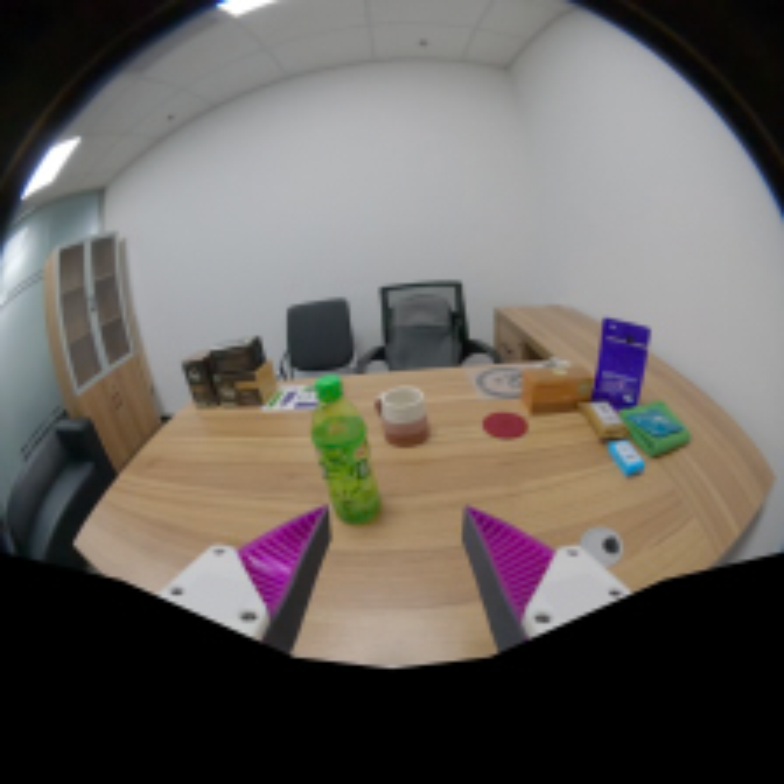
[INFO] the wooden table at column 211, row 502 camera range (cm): 43
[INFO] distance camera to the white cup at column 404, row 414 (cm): 51
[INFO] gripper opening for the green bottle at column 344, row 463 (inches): 2
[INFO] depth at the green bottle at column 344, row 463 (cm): 34
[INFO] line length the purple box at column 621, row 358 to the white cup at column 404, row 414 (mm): 470
